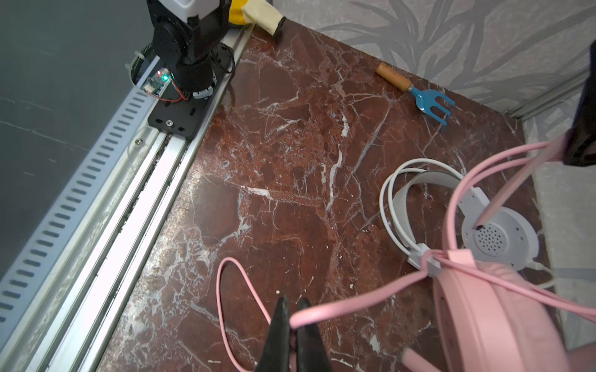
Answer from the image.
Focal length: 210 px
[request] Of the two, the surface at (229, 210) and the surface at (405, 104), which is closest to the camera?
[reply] The surface at (229, 210).
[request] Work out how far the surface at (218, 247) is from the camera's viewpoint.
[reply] 30.0 centimeters.
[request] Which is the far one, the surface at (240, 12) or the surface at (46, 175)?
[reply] The surface at (240, 12).
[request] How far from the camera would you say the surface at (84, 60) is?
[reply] 33.9 centimeters.
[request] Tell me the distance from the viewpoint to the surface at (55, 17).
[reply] 35.0 centimeters.
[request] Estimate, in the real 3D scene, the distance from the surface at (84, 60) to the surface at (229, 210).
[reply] 33.0 centimeters.
